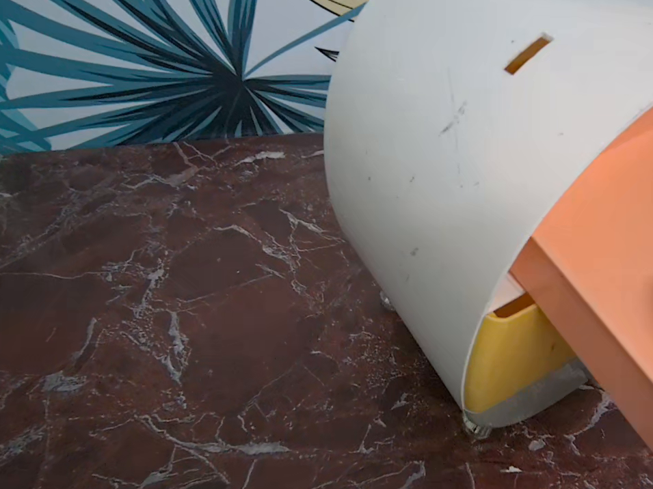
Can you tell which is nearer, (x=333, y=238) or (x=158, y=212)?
(x=333, y=238)

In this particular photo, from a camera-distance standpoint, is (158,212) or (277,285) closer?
(277,285)

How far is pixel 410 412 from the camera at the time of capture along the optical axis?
339 mm

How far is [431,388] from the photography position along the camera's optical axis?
34.9 cm

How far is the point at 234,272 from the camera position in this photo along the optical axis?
17.80 inches

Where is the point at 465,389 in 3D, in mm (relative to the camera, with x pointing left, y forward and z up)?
(-71, 221, -70)

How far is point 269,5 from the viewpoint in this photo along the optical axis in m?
0.527

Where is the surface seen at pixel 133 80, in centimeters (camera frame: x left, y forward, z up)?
(20.4, 57.9, 16.7)

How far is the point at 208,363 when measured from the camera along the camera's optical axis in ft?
1.285

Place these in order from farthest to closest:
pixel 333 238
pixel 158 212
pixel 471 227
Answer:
1. pixel 158 212
2. pixel 333 238
3. pixel 471 227

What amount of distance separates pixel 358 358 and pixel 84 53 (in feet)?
1.407

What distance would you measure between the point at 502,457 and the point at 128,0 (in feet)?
1.752

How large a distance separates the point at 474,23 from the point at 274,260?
29.4cm

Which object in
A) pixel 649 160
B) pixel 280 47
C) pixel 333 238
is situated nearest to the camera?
pixel 649 160

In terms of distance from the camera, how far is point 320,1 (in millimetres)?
526

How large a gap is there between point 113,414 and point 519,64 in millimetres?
356

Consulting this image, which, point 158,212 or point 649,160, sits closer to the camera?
point 649,160

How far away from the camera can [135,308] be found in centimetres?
43.8

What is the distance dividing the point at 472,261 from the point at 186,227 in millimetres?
370

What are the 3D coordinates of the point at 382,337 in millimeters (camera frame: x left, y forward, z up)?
(-50, 387, -75)

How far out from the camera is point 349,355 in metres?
0.379

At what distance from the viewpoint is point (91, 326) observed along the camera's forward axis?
0.431 meters

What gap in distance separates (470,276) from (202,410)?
257 millimetres
